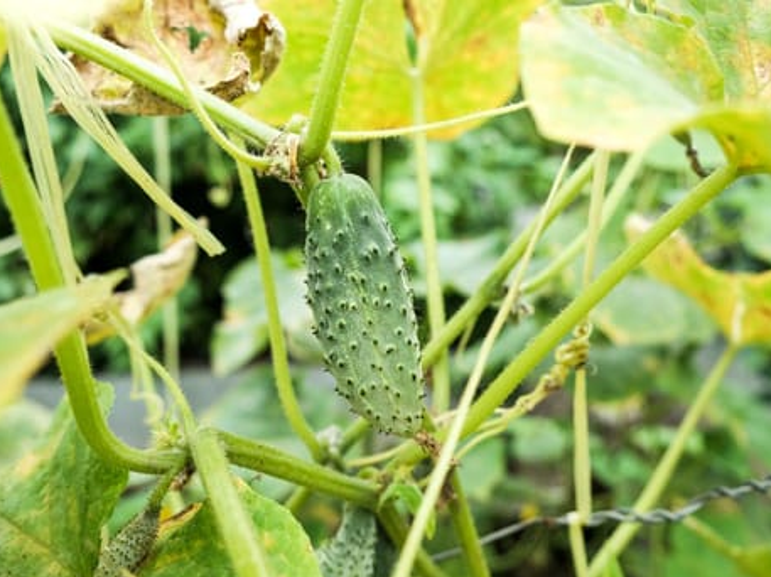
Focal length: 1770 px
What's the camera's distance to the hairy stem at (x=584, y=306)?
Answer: 0.668 meters
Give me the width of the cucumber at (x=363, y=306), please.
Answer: 0.036 meters
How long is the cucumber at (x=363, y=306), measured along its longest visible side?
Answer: 0.097 meters
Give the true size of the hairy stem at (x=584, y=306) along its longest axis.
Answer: 0.168 meters
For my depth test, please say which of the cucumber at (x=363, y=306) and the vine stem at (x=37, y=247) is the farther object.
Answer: the cucumber
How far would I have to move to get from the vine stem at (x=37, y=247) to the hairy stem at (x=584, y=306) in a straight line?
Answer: 0.219 meters
